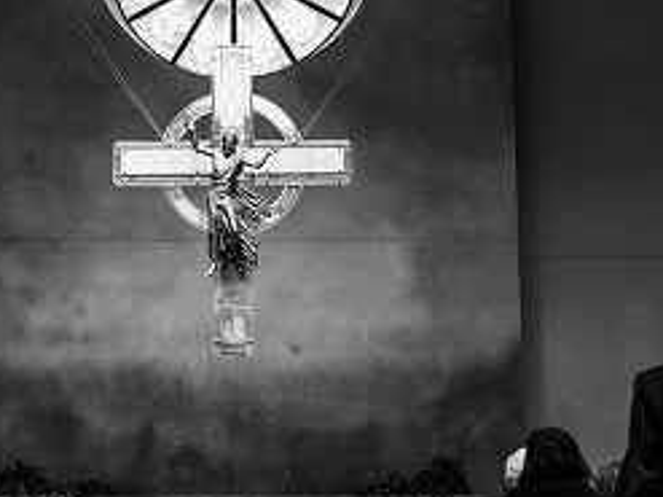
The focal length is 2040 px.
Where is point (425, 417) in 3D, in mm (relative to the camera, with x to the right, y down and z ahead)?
(758, 1366, 16537)

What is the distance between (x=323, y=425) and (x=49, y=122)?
11.1ft

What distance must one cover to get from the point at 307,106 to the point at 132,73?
147 cm

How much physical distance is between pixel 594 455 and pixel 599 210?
2.01 m

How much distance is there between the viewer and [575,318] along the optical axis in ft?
55.3

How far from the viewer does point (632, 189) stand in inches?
668

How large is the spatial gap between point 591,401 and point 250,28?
425 cm

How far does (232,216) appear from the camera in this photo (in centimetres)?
1356

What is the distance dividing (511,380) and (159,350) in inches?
113

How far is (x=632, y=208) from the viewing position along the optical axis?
16950 millimetres

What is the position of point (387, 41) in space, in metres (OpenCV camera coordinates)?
(0.47, -1.72, 17.12)

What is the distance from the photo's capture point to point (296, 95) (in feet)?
55.7

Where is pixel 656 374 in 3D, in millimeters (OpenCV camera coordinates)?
(808, 315, 5133)

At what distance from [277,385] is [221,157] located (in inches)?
146

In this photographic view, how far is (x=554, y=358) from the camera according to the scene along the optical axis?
16.8 metres

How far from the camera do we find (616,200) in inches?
669

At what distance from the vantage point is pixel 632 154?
55.9ft

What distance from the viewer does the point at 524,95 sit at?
17.3 m
